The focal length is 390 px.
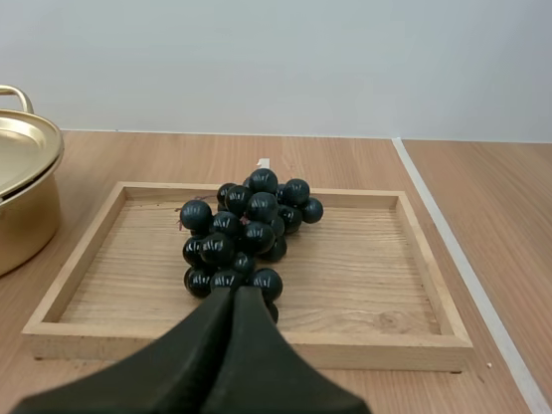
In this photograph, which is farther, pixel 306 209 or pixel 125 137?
pixel 125 137

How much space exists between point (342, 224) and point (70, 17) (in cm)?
36.0

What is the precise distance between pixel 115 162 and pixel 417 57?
14.04 inches

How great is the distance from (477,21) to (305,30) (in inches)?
7.25

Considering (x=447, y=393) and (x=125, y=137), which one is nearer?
(x=447, y=393)

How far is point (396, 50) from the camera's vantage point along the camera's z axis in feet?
1.385

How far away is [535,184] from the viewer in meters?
0.409

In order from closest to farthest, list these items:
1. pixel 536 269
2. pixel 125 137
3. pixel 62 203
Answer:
pixel 536 269 → pixel 62 203 → pixel 125 137

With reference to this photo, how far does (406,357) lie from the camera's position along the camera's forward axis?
229 millimetres

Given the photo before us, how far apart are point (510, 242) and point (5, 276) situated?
0.412 m

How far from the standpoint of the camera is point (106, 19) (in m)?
0.407

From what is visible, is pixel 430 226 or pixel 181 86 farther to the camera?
pixel 181 86

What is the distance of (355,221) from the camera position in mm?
339

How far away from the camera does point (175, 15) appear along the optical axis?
0.404 metres

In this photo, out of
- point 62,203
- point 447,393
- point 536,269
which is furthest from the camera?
point 62,203

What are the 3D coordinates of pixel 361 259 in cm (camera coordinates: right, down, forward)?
(6.7, 4.1, 30.1)

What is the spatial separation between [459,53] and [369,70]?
100mm

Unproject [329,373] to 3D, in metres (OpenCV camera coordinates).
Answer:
(0.032, 0.100, 0.231)

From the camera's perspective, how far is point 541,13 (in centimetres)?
39.7

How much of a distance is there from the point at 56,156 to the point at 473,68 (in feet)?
1.426

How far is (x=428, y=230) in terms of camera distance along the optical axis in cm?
34.3

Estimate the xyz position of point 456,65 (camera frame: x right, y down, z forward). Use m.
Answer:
(0.205, -0.162, 0.431)

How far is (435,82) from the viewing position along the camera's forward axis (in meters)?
0.444
